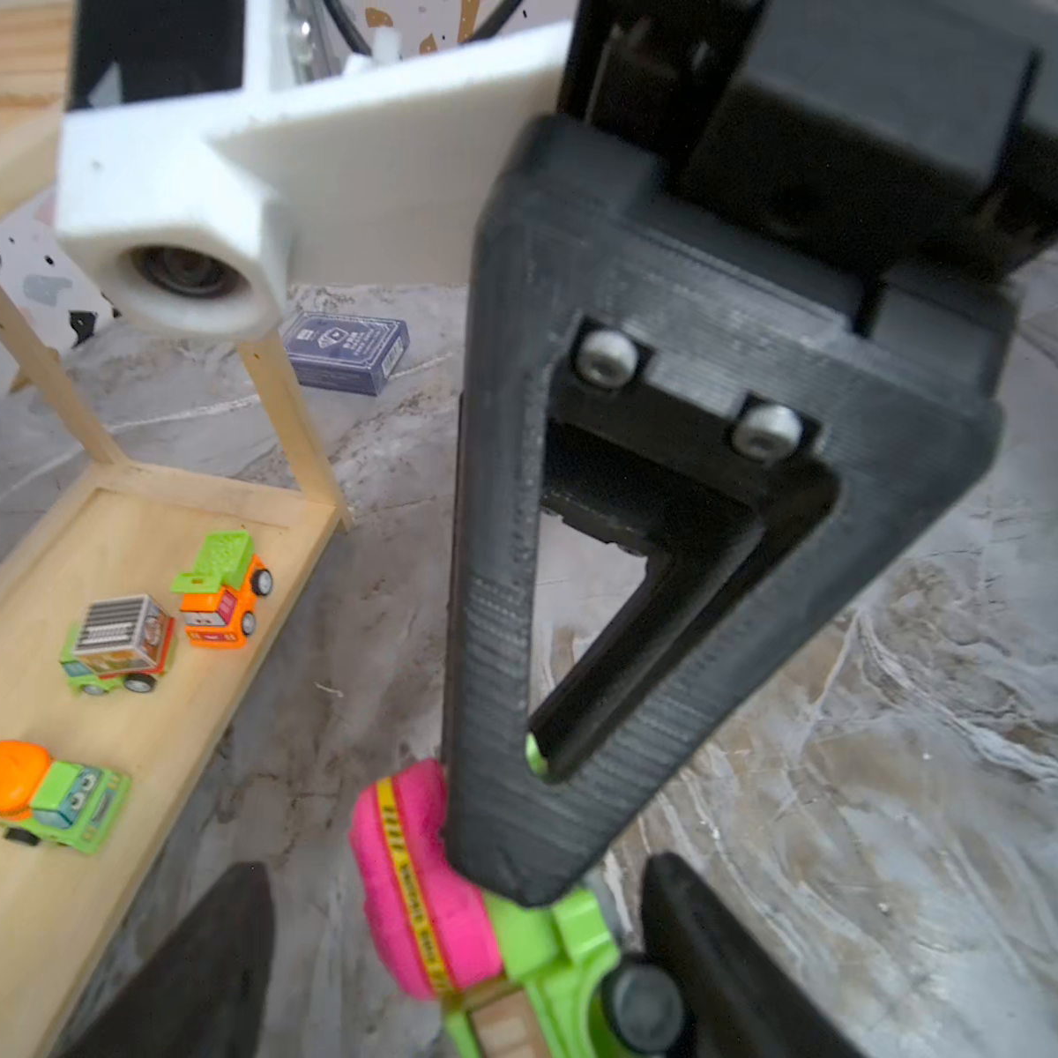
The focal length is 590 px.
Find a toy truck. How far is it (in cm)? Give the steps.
Location: (228, 578)
Opposite edges: (192, 567), (255, 614)
Span in pixels = √((255 − 192)² + (614 − 567)²) = 79 px
True span ≈ 3.6 cm
Distance = focal length × true span ÷ span in pixels = 590 × 3.6 ÷ 79 = 26.9 cm
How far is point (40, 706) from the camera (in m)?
0.285
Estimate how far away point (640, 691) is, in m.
0.077
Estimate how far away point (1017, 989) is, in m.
0.195
